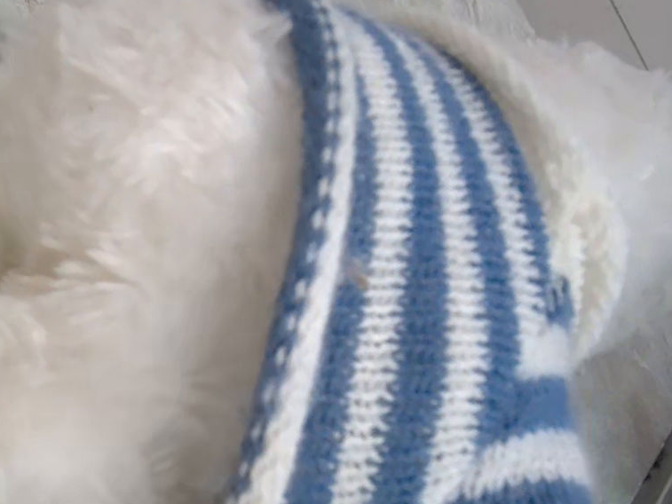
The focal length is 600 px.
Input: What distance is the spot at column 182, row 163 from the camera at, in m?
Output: 0.09 m, roughly.
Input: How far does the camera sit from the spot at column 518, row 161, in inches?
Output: Roughly 5 in from the viewpoint.
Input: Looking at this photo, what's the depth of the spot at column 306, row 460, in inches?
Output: 3 in.
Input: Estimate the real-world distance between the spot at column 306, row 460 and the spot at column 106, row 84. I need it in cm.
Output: That's roughly 6 cm.
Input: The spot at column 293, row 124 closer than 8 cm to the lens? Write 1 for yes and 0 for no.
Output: 0
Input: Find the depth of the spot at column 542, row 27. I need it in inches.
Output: Roughly 27 in.
